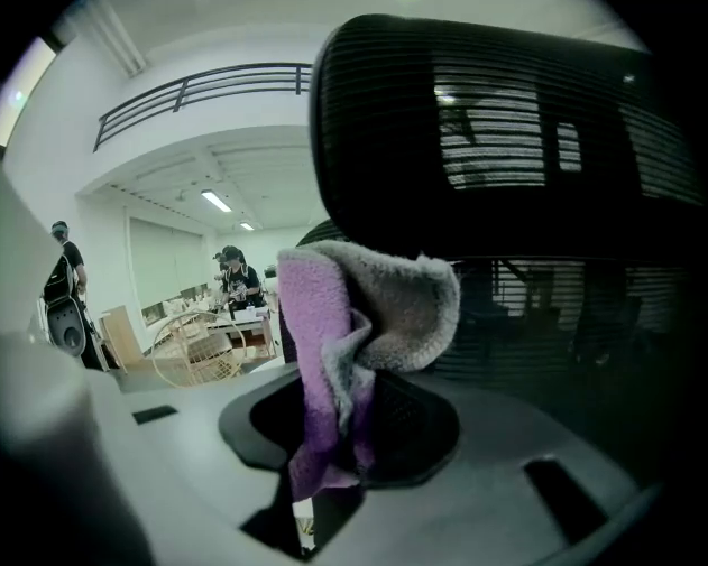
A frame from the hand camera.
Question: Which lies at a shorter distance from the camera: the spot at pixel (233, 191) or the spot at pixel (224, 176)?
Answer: the spot at pixel (224, 176)

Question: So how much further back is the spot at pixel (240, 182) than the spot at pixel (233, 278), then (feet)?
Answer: 2.2 ft

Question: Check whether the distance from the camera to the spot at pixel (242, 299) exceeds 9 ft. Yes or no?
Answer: no

